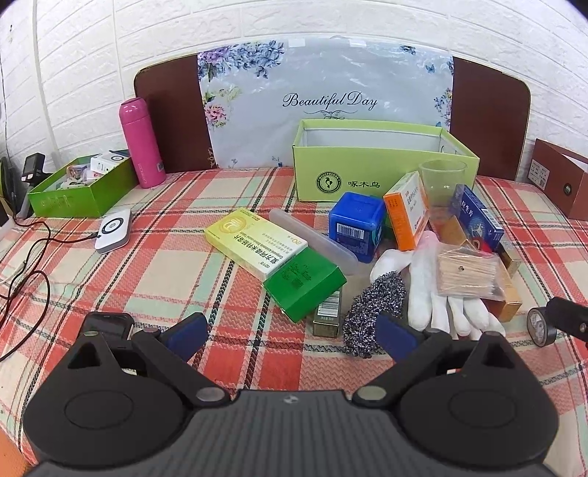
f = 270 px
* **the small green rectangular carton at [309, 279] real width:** 6 cm
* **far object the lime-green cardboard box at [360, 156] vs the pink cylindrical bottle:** the pink cylindrical bottle
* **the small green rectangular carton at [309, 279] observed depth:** 24 cm
